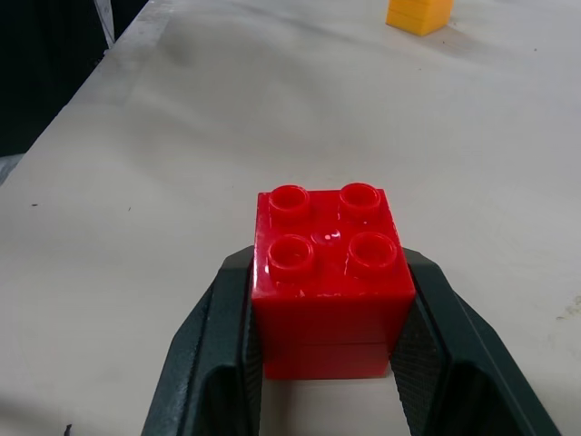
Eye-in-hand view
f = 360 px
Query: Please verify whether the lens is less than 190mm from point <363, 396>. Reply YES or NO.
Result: YES
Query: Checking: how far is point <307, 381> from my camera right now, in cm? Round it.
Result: 9cm
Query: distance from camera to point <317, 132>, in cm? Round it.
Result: 15cm
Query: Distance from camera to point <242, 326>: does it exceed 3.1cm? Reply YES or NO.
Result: YES
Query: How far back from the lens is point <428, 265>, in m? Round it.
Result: 0.08m
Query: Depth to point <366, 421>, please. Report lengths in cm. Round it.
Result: 8cm
